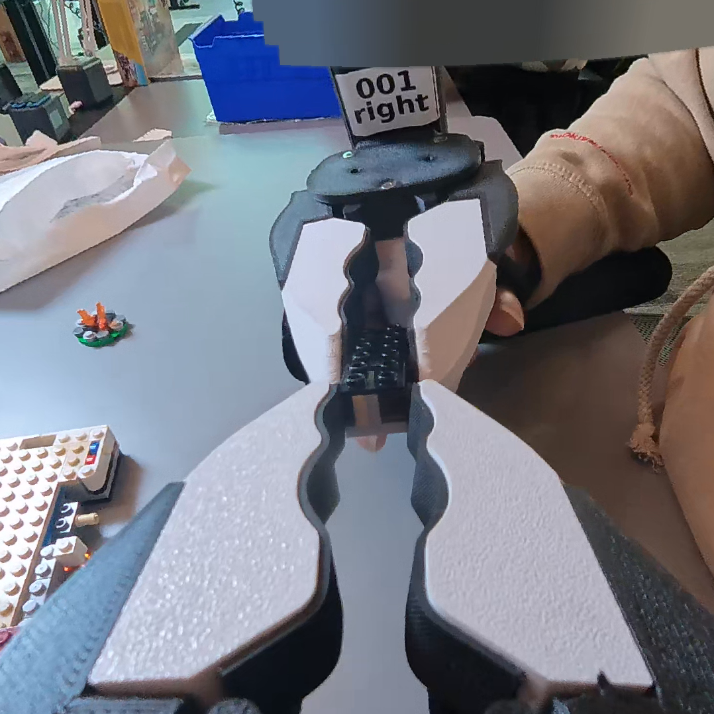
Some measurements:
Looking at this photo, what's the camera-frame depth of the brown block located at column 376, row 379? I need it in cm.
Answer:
around 13.7 cm
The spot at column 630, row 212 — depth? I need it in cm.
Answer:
around 34.0 cm
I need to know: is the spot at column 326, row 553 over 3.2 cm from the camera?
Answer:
yes
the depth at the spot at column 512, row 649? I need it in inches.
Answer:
around 2.4 in
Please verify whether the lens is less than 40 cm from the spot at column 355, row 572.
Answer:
yes
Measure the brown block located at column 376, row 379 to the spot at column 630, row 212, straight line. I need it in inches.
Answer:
around 10.9 in
